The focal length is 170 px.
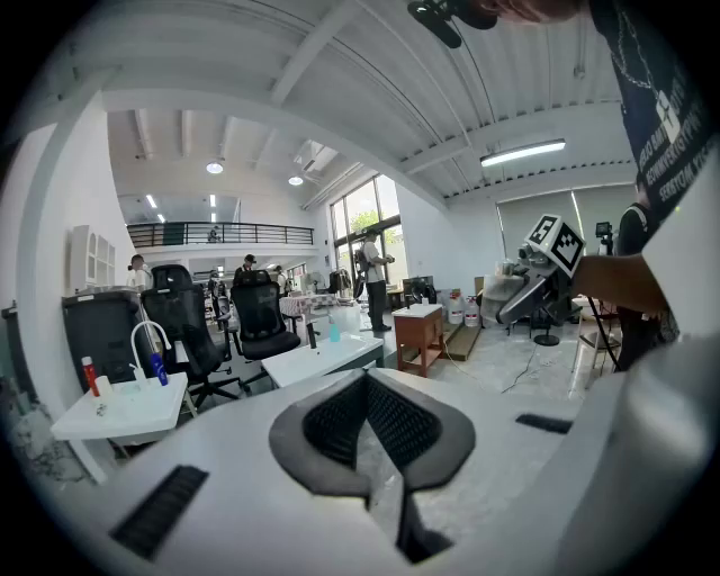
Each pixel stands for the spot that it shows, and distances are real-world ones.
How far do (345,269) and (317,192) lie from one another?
337.0cm

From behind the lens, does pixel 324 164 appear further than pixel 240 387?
Yes

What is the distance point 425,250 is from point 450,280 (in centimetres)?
101.4

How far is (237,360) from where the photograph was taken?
1.883 meters

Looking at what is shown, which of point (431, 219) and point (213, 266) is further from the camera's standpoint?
point (213, 266)

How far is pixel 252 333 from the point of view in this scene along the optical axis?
1.551 meters

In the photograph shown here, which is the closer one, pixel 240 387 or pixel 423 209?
pixel 240 387

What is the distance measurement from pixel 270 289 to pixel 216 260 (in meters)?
6.080

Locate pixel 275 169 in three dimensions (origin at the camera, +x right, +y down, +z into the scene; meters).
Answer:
(-3.495, -4.745, 5.671)

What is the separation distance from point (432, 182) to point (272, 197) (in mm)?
6459

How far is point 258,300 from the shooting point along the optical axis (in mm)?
1646

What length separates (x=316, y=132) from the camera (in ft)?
4.202

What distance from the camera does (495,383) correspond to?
55.55 inches

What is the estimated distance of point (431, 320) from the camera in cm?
188.8

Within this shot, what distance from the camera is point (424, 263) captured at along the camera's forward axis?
433.9 centimetres

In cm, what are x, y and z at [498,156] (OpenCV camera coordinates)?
(178.8, -168.6, 152.5)

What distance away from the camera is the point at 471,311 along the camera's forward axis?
9.812 ft

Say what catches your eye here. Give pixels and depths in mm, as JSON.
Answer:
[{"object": "counter", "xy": [321, 359], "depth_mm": 969}]
